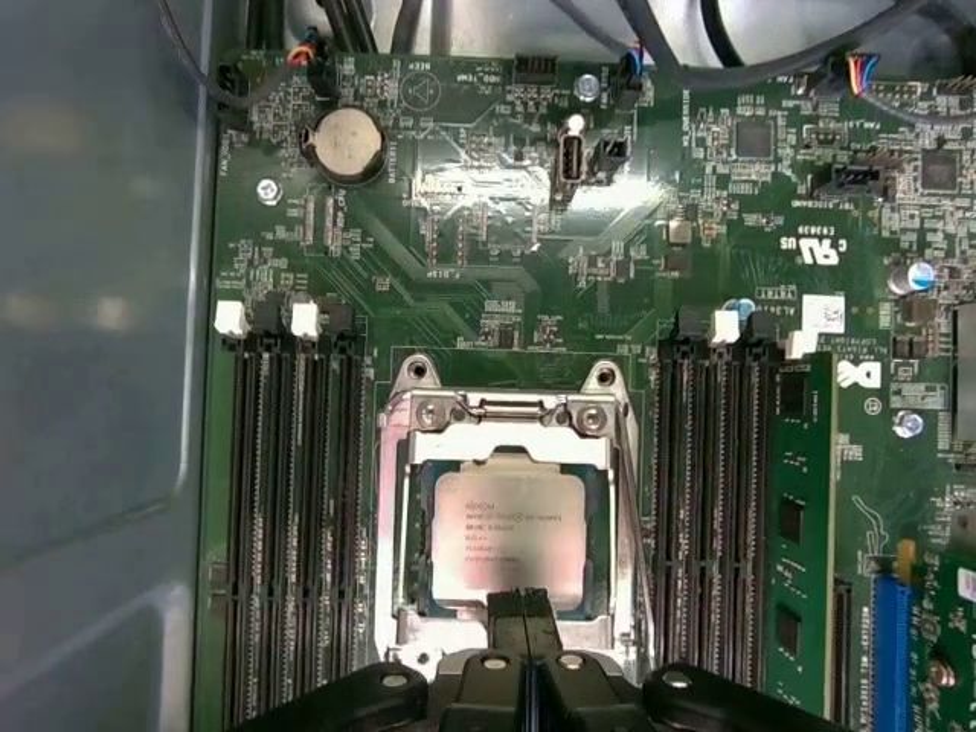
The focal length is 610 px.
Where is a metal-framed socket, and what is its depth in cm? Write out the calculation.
Location: (401, 517)
Opposite edges: (377, 513), (637, 520)
Apparent span = sqrt((637 - 377)^2 + (520 - 513)^2) = 260 px
Actual span: about 7.6 cm
Depth = focal length * actual span / apparent span = 610 * 7.6 / 260 = 17.8 cm
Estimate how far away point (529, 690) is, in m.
0.111
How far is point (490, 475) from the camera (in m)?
0.172
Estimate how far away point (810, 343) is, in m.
0.160
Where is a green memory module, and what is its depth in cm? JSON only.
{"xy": [801, 517], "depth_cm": 15.8}
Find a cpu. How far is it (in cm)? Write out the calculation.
Location: (510, 532)
Opposite edges: (432, 523), (586, 534)
Apparent span = sqrt((586 - 432)^2 + (534 - 523)^2) = 154 px
Actual span: about 4.4 cm
Depth = focal length * actual span / apparent span = 610 * 4.4 / 154 = 17.4 cm
